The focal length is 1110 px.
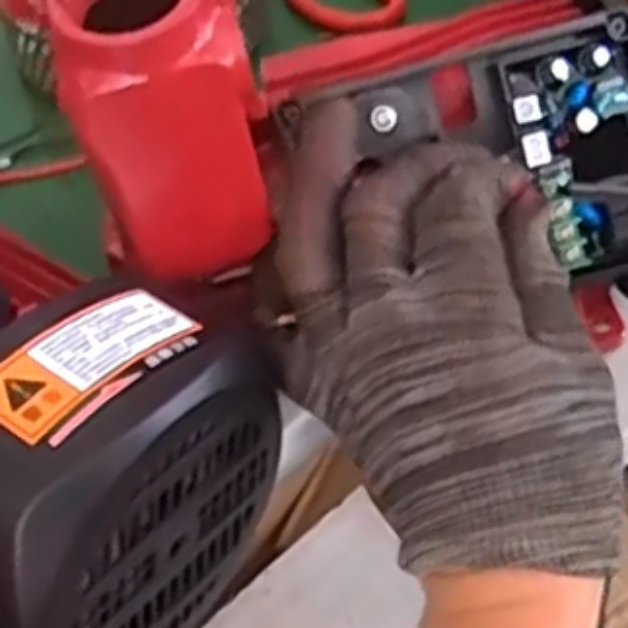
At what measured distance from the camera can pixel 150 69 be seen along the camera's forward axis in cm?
30.1

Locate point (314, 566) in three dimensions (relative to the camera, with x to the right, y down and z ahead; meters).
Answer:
(0.000, 0.095, 0.410)

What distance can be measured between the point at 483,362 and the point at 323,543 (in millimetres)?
137

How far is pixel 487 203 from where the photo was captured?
0.340 metres

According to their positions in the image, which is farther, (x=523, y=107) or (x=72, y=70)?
(x=523, y=107)

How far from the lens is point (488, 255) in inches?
12.79

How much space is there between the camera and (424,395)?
0.314 metres

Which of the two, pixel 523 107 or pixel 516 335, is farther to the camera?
pixel 523 107

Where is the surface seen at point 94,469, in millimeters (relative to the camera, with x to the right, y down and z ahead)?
(-58, 41, 296)

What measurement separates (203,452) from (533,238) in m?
0.127

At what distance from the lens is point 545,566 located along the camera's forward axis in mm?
312

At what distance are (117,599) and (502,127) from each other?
19.9cm

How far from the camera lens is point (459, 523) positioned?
32.1 cm

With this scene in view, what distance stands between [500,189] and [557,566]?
12.0 centimetres

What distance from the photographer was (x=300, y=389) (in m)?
0.367

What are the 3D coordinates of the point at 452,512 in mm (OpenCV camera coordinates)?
(41, 59, 322)

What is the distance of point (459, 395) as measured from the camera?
31.1 cm

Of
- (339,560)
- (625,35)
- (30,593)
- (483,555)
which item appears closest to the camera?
(30,593)

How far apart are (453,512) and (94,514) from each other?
0.103 meters

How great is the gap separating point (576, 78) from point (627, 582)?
2.064 ft

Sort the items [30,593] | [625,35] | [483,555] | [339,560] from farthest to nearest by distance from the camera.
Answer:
[339,560], [625,35], [483,555], [30,593]

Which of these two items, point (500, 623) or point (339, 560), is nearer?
point (500, 623)

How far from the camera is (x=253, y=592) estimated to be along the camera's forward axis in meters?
0.402
